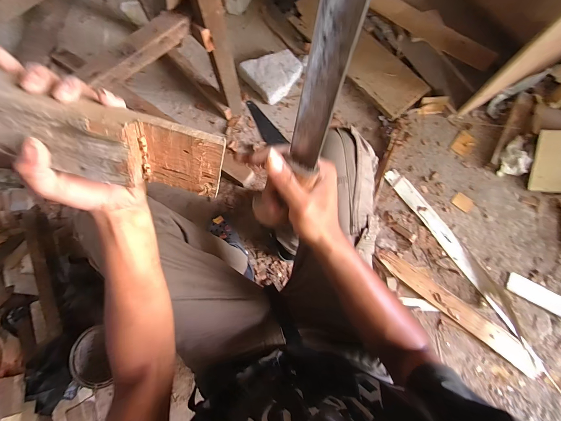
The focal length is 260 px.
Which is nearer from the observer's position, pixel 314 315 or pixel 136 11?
pixel 314 315

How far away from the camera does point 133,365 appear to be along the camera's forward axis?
0.325 m

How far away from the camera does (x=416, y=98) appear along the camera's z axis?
954 mm

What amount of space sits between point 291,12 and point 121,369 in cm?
132.4

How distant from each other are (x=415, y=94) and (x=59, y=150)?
107.1 cm

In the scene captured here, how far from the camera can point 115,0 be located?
120.2 centimetres

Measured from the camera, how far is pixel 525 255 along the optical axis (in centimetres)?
86.1

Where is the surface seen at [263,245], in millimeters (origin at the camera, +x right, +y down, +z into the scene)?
(-59, 120, 881)

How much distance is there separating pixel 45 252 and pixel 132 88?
26.29 inches

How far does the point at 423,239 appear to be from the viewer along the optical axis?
88.0 cm

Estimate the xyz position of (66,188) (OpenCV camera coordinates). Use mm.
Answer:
(-204, -21, 246)

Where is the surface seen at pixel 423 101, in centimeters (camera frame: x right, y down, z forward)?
(53.2, -40.7, 96.4)

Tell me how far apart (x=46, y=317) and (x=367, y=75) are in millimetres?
1367

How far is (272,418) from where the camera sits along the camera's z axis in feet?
0.929

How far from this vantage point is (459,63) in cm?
96.0

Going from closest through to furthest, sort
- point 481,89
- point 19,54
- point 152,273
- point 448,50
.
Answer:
point 152,273
point 481,89
point 448,50
point 19,54

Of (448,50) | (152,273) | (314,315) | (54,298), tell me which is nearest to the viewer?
(152,273)

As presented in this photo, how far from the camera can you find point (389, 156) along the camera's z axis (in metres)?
0.933

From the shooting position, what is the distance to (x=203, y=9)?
0.606m

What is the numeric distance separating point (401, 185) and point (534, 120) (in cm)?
51.4

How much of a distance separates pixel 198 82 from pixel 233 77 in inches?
10.14

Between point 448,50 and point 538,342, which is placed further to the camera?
point 448,50

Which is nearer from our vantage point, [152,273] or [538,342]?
[152,273]
